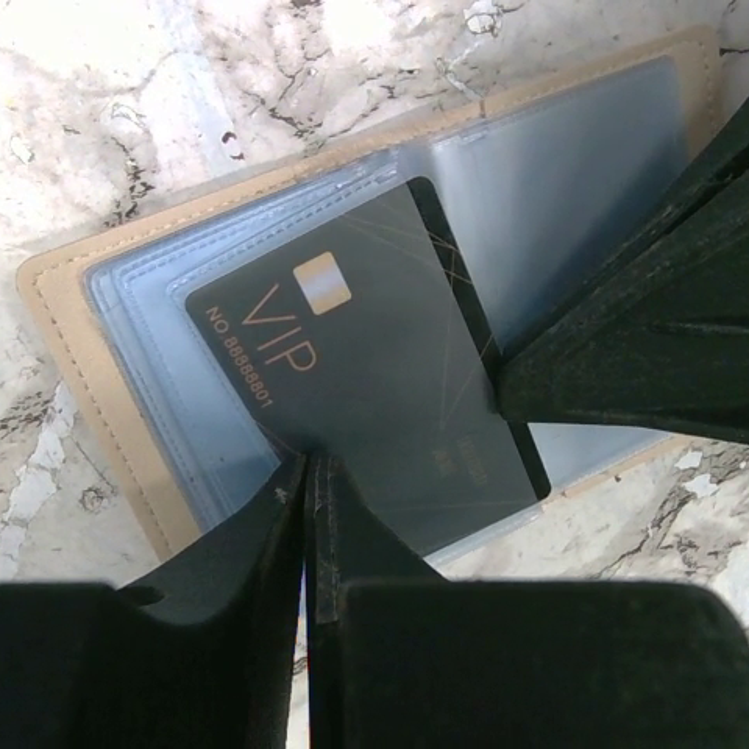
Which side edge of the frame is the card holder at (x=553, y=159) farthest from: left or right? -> left
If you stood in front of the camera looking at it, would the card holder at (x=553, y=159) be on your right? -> no
